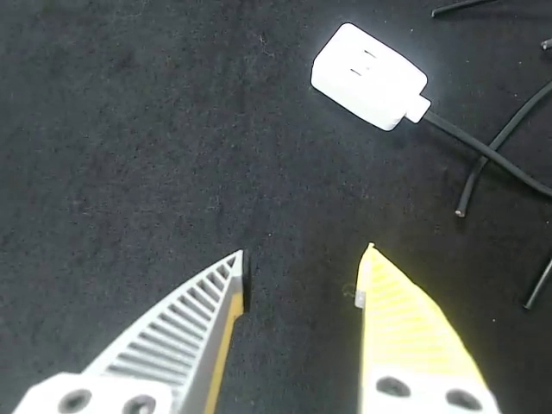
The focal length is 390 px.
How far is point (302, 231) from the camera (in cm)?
18.6
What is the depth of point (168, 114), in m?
0.200
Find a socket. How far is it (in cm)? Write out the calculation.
Location: (370, 77)
Edge pixels: (323, 48), (423, 115)
Size in pixels = sqrt((423 - 323)^2 + (115 - 48)^2) = 120 px
True size: about 5.6 cm
Distance = focal length * true size / size in pixels = 390 * 5.6 / 120 = 18.2 cm
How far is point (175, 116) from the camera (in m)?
0.200
